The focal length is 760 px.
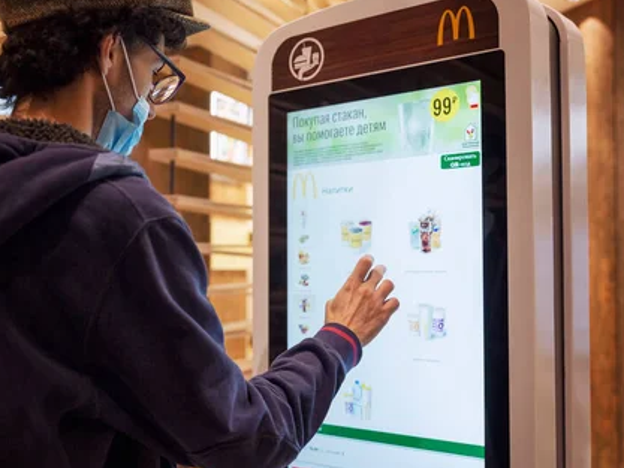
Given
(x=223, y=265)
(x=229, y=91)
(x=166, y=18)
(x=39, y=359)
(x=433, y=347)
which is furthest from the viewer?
(x=223, y=265)

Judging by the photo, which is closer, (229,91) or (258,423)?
(258,423)

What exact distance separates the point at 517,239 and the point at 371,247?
1.01 feet

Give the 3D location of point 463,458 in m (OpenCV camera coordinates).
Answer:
(0.25, 0.37, 1.29)

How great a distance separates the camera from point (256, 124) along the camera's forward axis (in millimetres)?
1585

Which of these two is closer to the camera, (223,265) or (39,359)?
(39,359)

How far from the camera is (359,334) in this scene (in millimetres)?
1226

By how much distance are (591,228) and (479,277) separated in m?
4.89

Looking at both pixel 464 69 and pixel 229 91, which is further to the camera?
pixel 229 91

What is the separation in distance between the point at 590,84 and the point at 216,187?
2.91 meters

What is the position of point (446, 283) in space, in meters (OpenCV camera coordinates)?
(0.23, 0.08, 1.31)

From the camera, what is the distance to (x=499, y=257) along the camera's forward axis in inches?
48.2

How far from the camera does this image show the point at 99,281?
88cm

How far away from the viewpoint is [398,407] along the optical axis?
1387mm

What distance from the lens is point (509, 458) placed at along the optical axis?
1220 millimetres

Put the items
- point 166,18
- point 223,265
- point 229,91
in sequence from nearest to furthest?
1. point 166,18
2. point 229,91
3. point 223,265

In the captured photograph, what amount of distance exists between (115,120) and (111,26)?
14 centimetres

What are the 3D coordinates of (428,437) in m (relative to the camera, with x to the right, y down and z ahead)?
(0.20, 0.35, 1.34)

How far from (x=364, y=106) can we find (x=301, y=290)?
387 millimetres

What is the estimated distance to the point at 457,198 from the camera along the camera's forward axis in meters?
1.29

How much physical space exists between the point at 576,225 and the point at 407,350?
36cm

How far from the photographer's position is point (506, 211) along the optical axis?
121 centimetres

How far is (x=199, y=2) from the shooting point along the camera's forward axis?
3.31m
